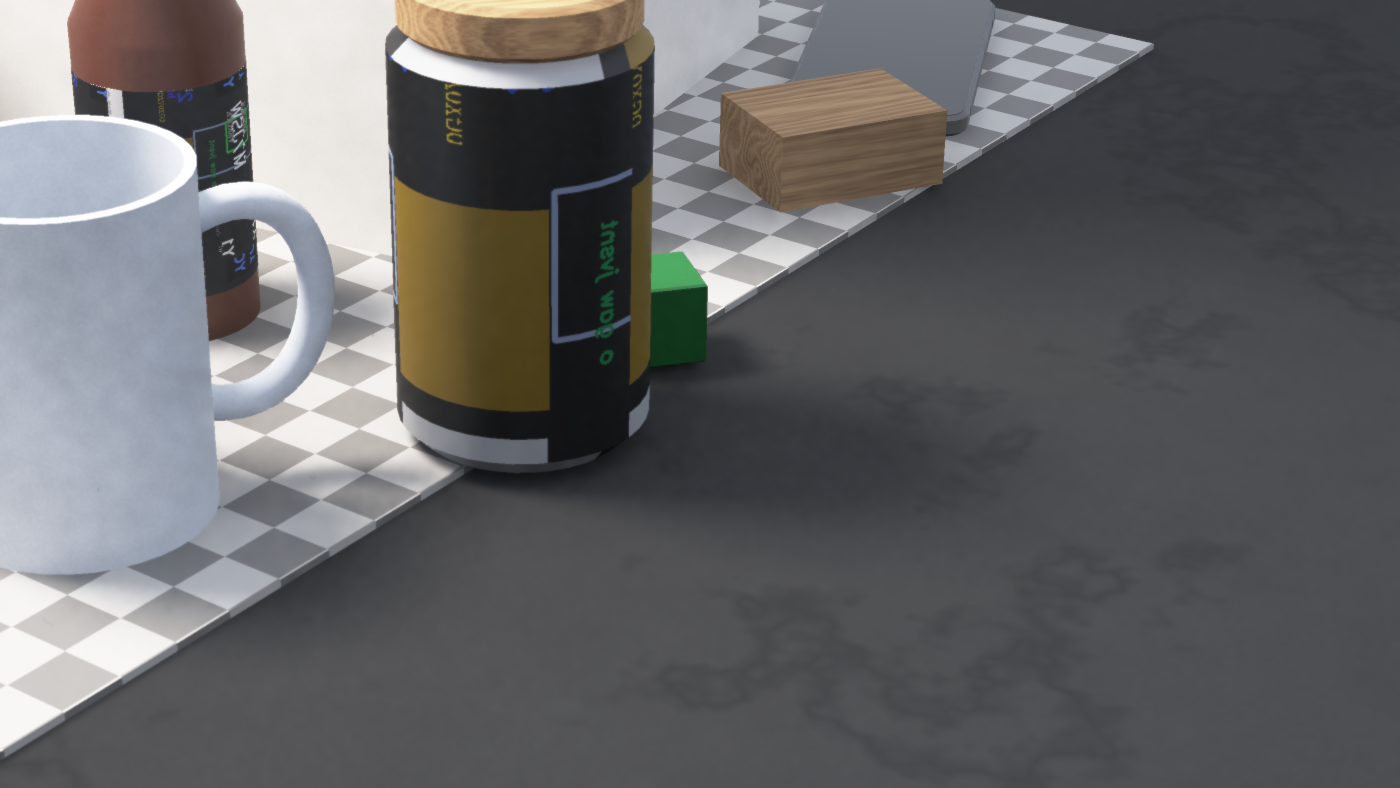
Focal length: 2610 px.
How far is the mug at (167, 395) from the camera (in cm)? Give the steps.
Real span ≈ 11.0 cm
Opposite edges: (167, 131), (167, 552)
Apparent span = 552 − 131 = 421 px
Depth = focal length × real span / apparent span = 2610 × 11.0 / 421 = 68.2 cm
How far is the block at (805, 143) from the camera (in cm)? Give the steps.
Real span ≈ 8.2 cm
Opposite edges: (719, 157), (946, 122)
Apparent span = √((946 − 719)² + (157 − 122)²) = 230 px
Depth = focal length × real span / apparent span = 2610 × 8.2 / 230 = 93.1 cm
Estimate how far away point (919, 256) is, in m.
0.876
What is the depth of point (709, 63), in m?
1.021
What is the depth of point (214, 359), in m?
0.790
